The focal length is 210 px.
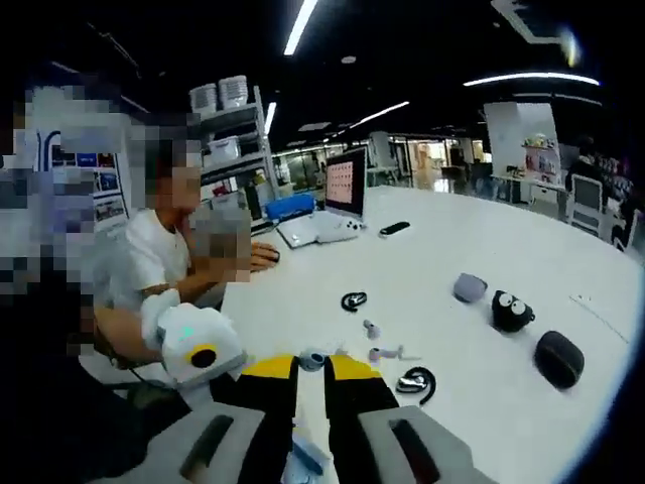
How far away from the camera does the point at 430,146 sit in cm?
482.1

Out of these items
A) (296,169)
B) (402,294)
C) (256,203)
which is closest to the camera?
(402,294)

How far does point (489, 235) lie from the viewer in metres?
0.445

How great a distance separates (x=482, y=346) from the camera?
0.604 feet

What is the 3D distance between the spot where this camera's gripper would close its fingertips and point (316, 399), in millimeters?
115

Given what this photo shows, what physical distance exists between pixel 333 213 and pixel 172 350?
2.685ft

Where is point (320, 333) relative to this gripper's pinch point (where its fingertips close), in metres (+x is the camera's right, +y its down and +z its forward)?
(-0.003, 0.054, 0.160)

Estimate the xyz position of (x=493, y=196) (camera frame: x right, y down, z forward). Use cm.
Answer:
(353.9, -118.5, 299.0)

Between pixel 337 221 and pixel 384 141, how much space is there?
5.792 m

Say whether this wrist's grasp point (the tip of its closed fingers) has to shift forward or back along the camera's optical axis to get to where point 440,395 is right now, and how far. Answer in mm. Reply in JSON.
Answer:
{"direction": "forward", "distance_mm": 25}

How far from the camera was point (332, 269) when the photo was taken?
461mm

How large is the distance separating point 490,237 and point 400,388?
0.504m

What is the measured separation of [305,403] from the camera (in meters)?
0.185

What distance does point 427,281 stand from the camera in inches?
13.36

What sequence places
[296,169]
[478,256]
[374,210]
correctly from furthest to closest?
[296,169]
[374,210]
[478,256]

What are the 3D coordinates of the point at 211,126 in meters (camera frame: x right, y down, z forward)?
(-1.123, -1.400, 1.793)

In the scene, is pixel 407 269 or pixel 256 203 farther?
pixel 256 203

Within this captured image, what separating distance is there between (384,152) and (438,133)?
1.825 metres

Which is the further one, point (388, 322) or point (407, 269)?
point (407, 269)

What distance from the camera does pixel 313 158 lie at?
5580 mm

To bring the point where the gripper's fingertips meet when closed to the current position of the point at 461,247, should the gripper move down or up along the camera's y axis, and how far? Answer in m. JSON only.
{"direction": "up", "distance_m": 0.075}

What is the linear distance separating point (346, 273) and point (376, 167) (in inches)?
232.64

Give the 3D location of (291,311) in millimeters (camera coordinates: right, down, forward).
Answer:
(-39, 94, 350)

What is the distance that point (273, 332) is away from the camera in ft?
1.006

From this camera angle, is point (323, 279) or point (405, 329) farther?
point (323, 279)

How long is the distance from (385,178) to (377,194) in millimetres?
4874

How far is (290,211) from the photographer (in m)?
1.141
